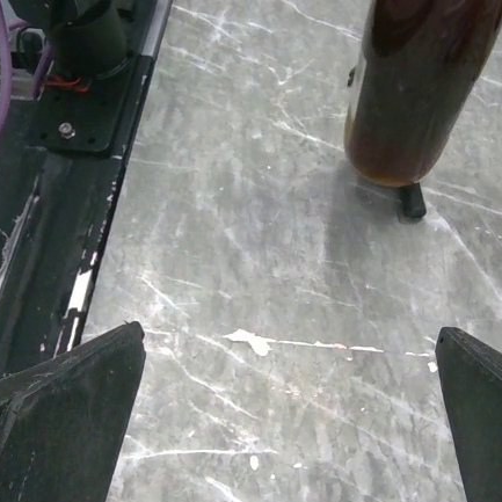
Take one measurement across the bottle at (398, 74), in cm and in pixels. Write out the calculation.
Actual span ~ 6.8 cm
Edges: (359, 60), (464, 99)
Apparent span = sqrt((464 - 359)**2 + (99 - 60)**2) = 112 px
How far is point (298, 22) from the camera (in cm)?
49.5
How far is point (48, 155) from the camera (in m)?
0.415
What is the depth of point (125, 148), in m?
0.425
